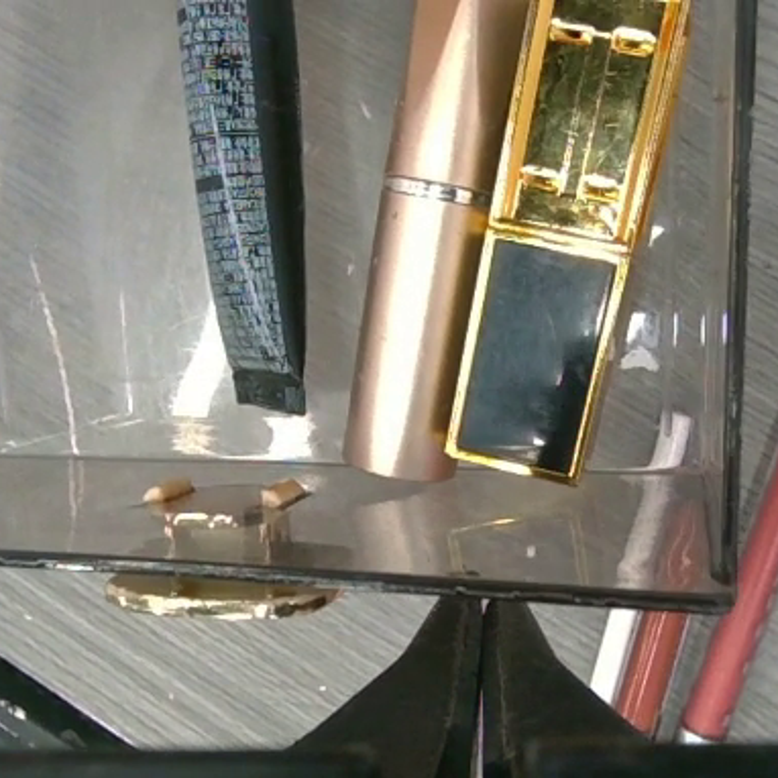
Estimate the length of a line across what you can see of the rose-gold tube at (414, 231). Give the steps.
Real size ≈ 1.7 cm
Endpoints: (377, 225), (479, 242)
Size in pixels = √((479 − 377)² + (242 − 225)²) = 103 px
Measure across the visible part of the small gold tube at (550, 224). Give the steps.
Real size ≈ 2.3 cm
Endpoints: (491, 212), (639, 244)
Size in pixels = √((639 − 491)² + (244 − 212)²) = 151 px
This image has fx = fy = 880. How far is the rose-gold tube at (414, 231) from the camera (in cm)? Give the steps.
Distance = focal length × real size ÷ size in pixels = 880 × 1.7 ÷ 103 = 14.5 cm
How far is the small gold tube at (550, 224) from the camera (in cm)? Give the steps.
Distance = focal length × real size ÷ size in pixels = 880 × 2.3 ÷ 151 = 13.4 cm
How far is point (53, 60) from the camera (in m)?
0.250
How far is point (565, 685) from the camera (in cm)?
9.9
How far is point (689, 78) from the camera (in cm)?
21.5
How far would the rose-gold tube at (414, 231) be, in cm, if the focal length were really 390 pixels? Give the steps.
Distance = focal length × real size ÷ size in pixels = 390 × 1.7 ÷ 103 = 6.4 cm
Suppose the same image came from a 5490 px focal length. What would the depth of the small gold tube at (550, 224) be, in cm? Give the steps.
Distance = focal length × real size ÷ size in pixels = 5490 × 2.3 ÷ 151 = 83.6 cm
